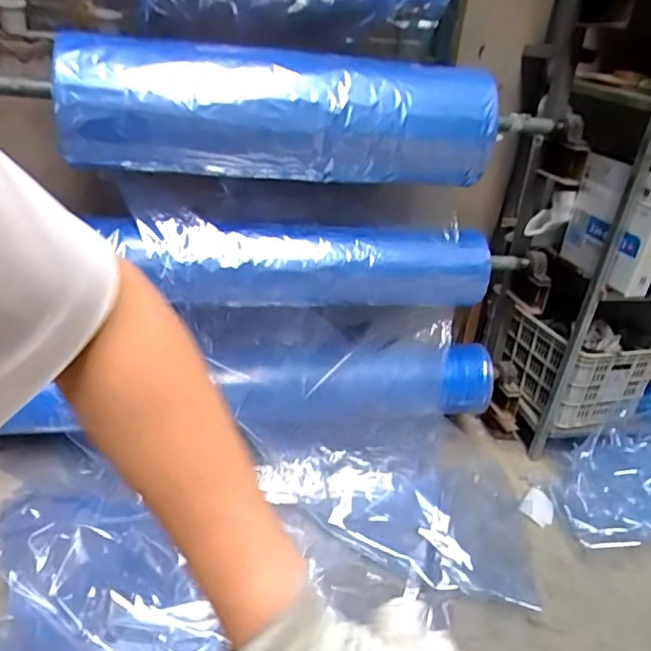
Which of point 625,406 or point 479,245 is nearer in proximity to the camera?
point 479,245

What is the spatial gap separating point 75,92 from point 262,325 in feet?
2.443

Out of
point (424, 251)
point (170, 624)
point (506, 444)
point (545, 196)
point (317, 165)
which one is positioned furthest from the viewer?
point (506, 444)

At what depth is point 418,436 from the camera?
182.9 centimetres

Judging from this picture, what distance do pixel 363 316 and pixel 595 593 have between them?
108.7cm

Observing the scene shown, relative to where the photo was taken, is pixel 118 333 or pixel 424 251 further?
pixel 424 251

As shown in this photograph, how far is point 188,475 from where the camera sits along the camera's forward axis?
29.5 centimetres

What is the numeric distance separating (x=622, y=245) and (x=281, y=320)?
100.1cm

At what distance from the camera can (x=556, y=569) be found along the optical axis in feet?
5.411

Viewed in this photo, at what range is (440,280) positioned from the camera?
167.3cm

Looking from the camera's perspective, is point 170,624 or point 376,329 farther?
point 376,329

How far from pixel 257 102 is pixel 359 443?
1017mm

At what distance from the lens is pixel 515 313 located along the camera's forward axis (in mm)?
2166

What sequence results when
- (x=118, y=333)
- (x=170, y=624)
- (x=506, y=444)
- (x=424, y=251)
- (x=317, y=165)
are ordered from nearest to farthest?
(x=118, y=333) < (x=170, y=624) < (x=317, y=165) < (x=424, y=251) < (x=506, y=444)

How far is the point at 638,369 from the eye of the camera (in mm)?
1927

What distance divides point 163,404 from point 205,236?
1.288 meters

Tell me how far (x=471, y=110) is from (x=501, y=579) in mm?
1285

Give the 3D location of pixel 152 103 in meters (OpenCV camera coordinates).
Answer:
(-0.371, -0.476, 1.249)

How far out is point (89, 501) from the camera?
1491 millimetres

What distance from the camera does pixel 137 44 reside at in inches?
51.16

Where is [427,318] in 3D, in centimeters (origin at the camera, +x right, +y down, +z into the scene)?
(32.0, -2.2, 183.2)

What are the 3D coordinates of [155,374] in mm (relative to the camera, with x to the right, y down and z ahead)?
(-84, 24, 285)

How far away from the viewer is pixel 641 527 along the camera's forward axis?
1.614 m
